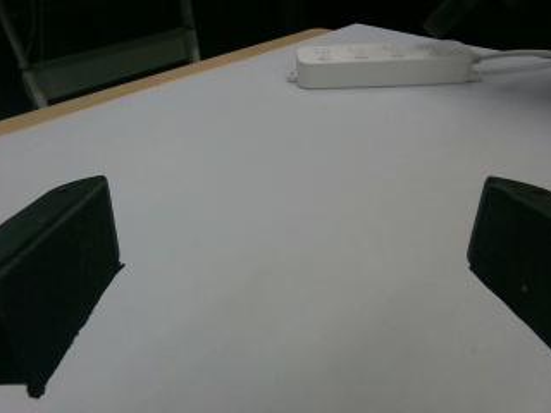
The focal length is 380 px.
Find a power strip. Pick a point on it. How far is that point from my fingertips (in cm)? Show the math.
Where the fingertips would meet: at (298, 213), depth ≈ 11.2 cm
Power strip: at (433, 62), depth ≈ 42.4 cm
Ahead = object depth - fingertip depth = 42.4 - 11.2 = 31.2 cm
Right of the fingertips ≈ 18.1 cm
Down from the fingertips ≈ -16.7 cm
Total distance = √(ahead² + right² + down²) = √(31.2² + 18.1² + (-16.7)²) = 39.7 cm
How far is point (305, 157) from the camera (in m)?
0.333
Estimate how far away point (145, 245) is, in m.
0.256
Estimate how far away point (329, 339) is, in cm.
19.1
